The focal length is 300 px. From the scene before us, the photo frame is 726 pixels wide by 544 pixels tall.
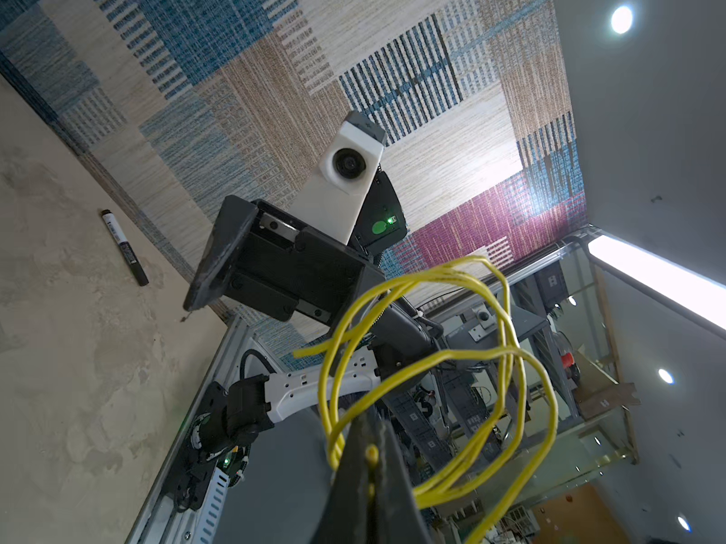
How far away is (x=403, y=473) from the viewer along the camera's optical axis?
0.240 feet

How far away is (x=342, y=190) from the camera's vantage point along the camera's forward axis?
204 mm

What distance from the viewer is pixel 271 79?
600 mm

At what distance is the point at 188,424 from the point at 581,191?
3.233ft

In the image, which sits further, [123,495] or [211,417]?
[211,417]

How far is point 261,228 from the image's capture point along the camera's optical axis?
0.231 m

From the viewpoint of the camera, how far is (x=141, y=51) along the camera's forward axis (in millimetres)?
572

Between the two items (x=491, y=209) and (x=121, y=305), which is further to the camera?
(x=491, y=209)

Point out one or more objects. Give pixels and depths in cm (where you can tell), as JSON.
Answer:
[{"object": "marker", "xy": [125, 247], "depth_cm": 58.3}, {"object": "yellow strand", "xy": [427, 275]}]

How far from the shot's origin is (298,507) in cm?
69.3

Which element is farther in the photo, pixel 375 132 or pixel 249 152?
pixel 249 152

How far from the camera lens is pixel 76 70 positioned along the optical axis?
0.579m

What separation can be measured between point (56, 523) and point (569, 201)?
41.27 inches

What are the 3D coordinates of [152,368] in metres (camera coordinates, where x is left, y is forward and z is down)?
(0.355, 0.536, 0.152)

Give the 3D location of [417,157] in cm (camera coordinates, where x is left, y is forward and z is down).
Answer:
(-12.4, 67.8, -24.4)

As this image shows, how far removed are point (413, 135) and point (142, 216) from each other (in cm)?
62.6

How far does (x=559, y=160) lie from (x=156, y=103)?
2.913 ft

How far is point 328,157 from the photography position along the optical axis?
0.190 m
